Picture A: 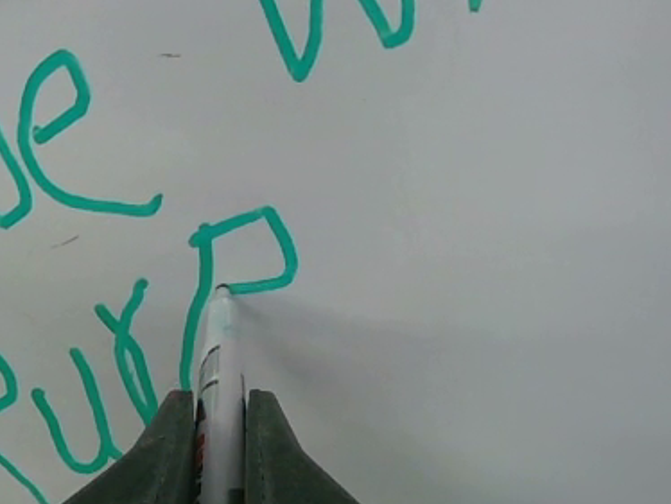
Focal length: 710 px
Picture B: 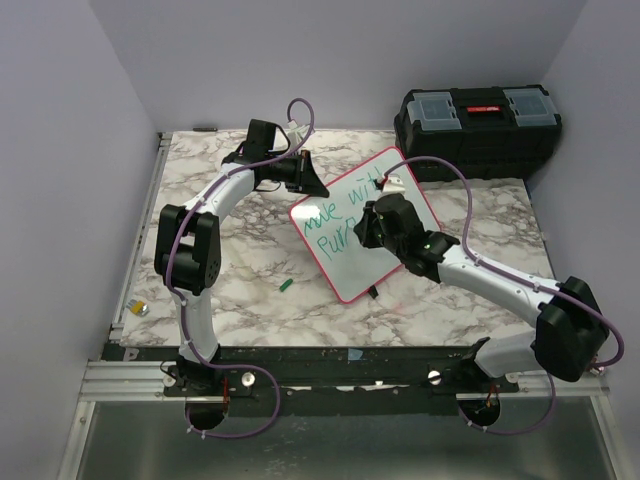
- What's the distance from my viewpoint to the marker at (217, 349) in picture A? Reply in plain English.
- It's roughly 154mm from the lens.
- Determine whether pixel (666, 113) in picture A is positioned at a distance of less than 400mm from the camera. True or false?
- true
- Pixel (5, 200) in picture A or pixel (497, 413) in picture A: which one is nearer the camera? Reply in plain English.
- Pixel (5, 200) in picture A, I think.
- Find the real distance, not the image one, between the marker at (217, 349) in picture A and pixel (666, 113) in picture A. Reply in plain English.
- I'd say 114mm.
